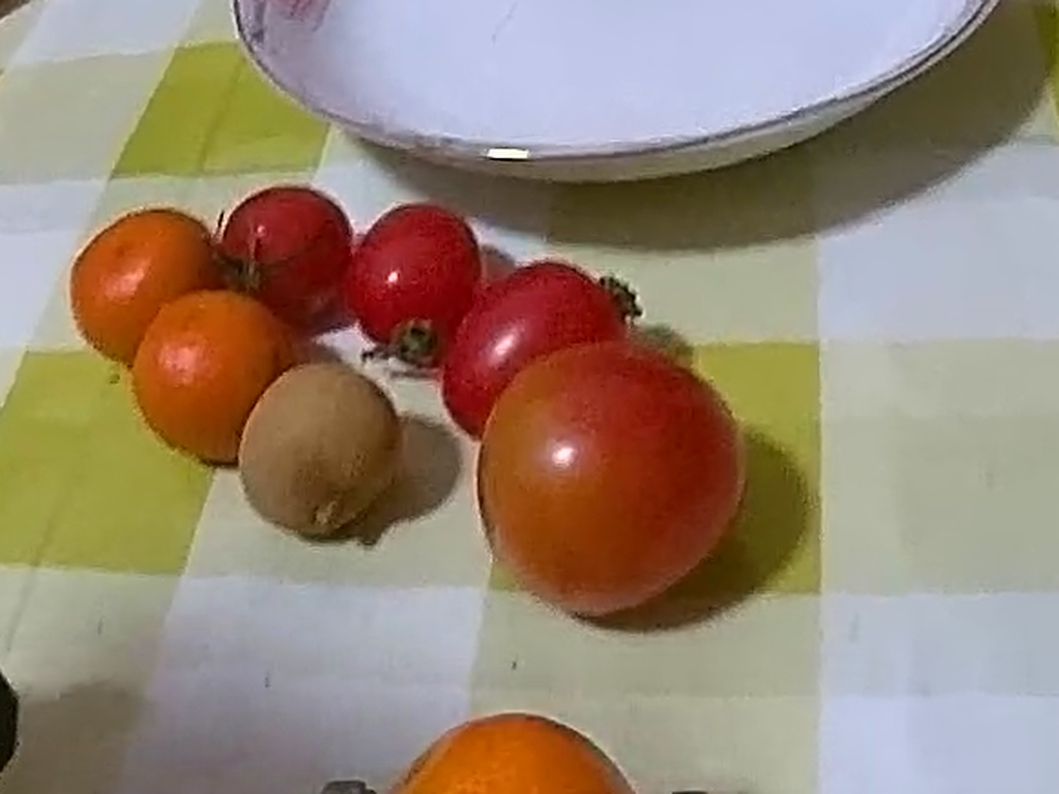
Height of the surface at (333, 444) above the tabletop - 0.018 m
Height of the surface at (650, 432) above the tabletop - 0.033 m
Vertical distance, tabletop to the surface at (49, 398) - 0.000 m
